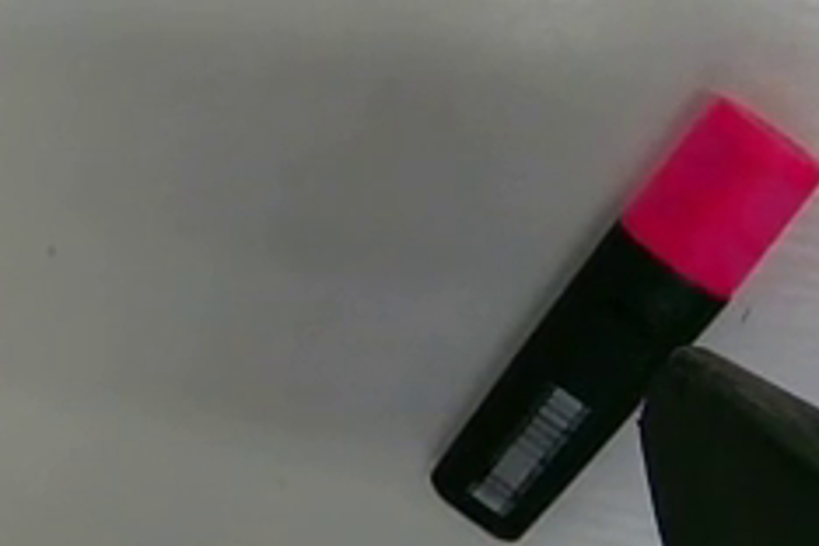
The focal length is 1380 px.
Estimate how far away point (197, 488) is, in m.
0.33
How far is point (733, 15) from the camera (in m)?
0.28
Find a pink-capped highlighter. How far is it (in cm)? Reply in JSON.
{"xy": [733, 187], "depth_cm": 26.8}
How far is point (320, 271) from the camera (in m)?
0.31
